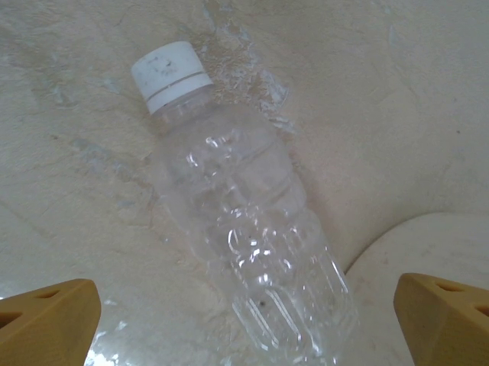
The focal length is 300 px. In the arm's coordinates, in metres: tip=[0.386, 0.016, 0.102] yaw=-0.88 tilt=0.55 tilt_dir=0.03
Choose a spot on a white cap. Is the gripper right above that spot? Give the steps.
White cap: at (170, 72)
Where the gripper would land: (215, 259)
Gap right in the picture ≈ -0.019 m
Gap up in the picture ≈ 0.078 m
Picture right, in the arm's axes = (cos(yaw), sin(yaw)) = (cos(-0.88), sin(-0.88)) = (0.637, -0.771)
Picture up, in the arm's axes = (-sin(yaw), cos(yaw)) = (0.771, 0.637)
Move = gap right × picture right + gap up × picture up = -0.019 × (0.637, -0.771) + 0.078 × (0.771, 0.637) = (0.048, 0.064) m
New position = tip + move = (0.386, 0.016) + (0.048, 0.064) = (0.434, 0.080) m
Distance to move = √(0.048² + 0.064²) = 0.080 m
Lined up (within 0.02 m)? 0.080 ≥ 0.02, so no
